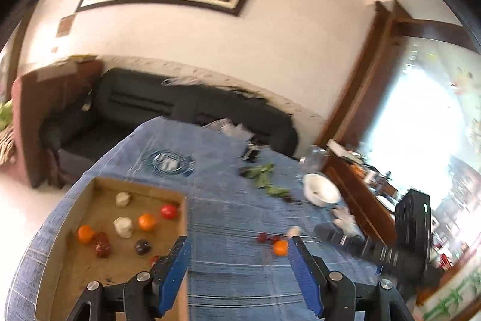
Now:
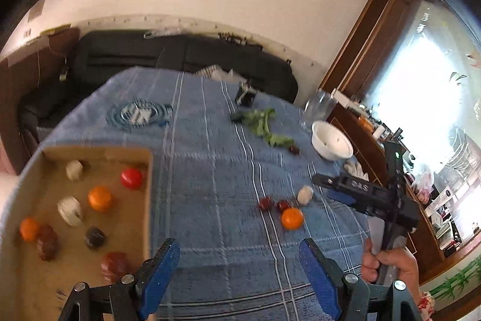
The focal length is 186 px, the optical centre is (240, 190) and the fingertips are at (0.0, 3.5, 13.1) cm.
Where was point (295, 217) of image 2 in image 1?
[285, 247]
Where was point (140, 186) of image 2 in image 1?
[174, 218]
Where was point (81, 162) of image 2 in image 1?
[129, 194]
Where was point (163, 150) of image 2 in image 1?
[189, 195]
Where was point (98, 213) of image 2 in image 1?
[144, 232]
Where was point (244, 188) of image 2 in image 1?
[248, 226]
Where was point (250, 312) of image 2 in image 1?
[248, 307]
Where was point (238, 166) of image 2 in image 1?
[244, 210]
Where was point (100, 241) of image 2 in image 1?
[147, 250]
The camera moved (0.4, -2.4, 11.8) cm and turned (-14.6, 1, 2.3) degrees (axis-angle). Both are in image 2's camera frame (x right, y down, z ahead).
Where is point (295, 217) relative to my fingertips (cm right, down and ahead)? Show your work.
In image 1: (285, 247)
Lens distortion: too large to triangulate
Depth ≈ 27.4 cm
Right of the camera ≈ 8.5 cm
Down from the camera ≈ 4.1 cm
From the fingertips = (right, down, depth) - fingertips = (8.5, 4.1, 27.4) - (0.0, 3.5, 13.1) = (8.5, 0.6, 14.3) cm
Between the fingers? no
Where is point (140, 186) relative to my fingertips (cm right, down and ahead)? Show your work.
In image 1: (174, 218)
Lens distortion: too large to triangulate
Depth ≈ 23.1 cm
Right of the camera ≈ -13.7 cm
Down from the camera ≈ -0.5 cm
From the fingertips = (right, down, depth) - fingertips = (-13.7, -0.5, 23.1) - (0.0, 3.5, 13.1) = (-13.7, -4.0, 10.0) cm
Between the fingers? no
